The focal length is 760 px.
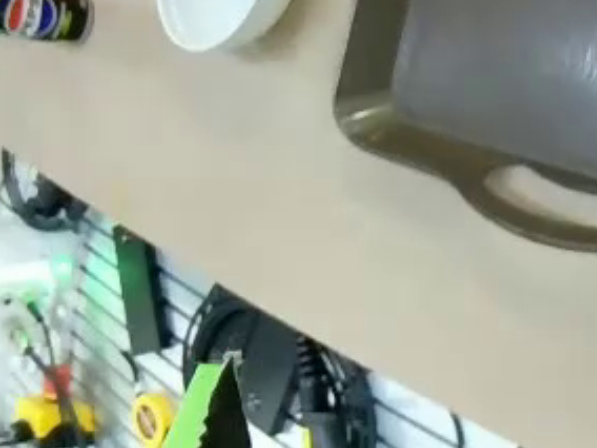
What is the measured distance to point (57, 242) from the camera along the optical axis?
0.962 m

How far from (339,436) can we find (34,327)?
51.0cm

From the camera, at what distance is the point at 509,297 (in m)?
0.367

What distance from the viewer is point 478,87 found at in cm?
37.8

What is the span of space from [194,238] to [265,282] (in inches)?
3.17

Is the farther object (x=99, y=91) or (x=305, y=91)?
(x=99, y=91)

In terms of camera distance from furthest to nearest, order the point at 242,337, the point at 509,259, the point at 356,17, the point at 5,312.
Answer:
the point at 5,312 → the point at 242,337 → the point at 356,17 → the point at 509,259

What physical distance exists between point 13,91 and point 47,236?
0.815 feet

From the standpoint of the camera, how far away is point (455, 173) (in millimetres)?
365

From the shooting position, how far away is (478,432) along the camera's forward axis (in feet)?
1.793

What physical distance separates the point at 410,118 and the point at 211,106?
0.176 meters

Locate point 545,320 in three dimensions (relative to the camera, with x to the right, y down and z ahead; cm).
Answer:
(11.8, 4.8, 35.4)

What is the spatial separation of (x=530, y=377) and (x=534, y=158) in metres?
0.109

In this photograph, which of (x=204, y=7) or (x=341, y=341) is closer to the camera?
(x=341, y=341)

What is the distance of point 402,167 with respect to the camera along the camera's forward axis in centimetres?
38.9

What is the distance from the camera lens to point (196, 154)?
54.3 centimetres

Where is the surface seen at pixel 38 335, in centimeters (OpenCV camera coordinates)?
(-34.0, 14.6, 94.8)

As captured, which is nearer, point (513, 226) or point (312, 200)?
point (513, 226)

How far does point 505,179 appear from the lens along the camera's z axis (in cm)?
36.5

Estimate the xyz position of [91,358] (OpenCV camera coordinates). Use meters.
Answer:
(-0.267, 0.172, 0.942)

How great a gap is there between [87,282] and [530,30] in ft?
2.355

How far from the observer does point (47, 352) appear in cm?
94.7

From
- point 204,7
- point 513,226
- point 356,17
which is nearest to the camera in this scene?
point 513,226
